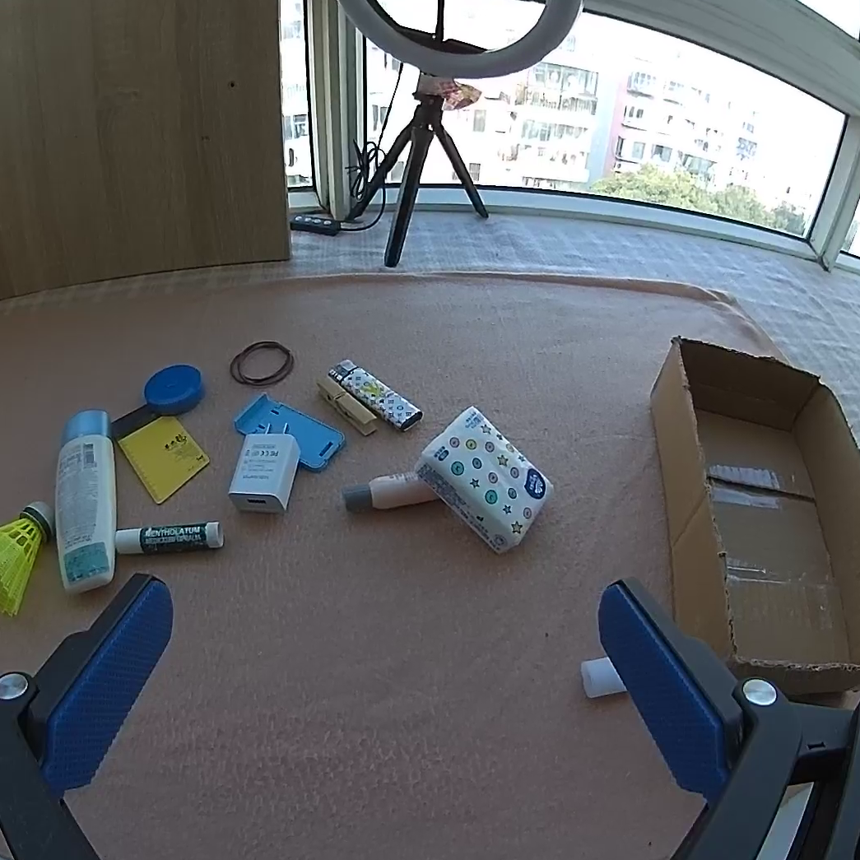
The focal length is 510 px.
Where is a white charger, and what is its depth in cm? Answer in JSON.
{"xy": [263, 476], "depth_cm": 30.8}
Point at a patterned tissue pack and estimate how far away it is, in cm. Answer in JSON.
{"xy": [484, 476], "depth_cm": 28.9}
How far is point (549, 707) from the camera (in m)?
0.232
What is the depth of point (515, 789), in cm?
20.2
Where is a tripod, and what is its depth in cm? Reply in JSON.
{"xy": [425, 120], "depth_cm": 48.7}
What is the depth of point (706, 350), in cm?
34.2
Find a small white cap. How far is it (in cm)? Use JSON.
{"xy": [601, 677], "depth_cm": 23.3}
